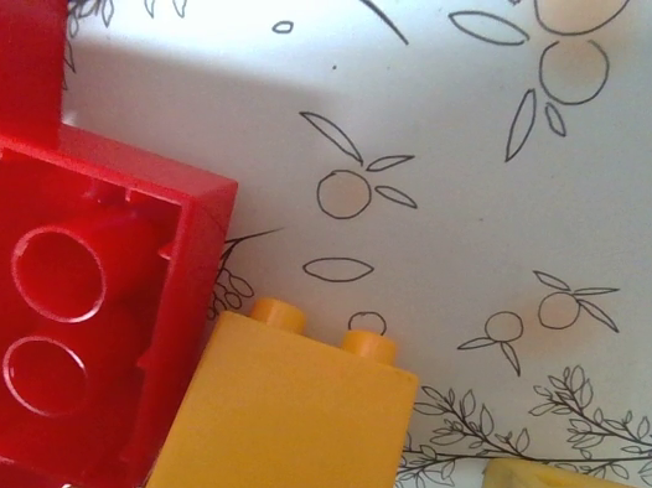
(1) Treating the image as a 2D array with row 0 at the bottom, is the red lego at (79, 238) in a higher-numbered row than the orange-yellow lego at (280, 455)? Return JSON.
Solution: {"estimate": "yes"}
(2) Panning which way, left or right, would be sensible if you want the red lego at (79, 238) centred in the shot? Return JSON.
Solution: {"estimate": "left"}
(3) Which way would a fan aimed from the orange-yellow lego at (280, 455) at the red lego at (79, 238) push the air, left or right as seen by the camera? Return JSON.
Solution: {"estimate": "left"}
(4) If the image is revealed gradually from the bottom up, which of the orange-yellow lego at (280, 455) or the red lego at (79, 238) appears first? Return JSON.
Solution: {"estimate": "the orange-yellow lego"}
